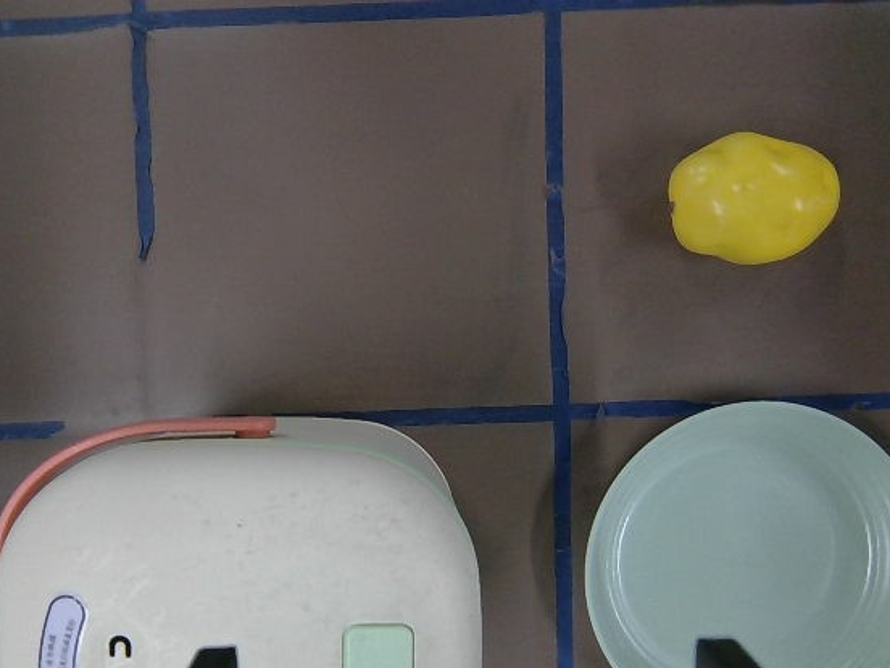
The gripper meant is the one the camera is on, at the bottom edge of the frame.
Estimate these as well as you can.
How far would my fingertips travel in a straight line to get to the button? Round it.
5 inches

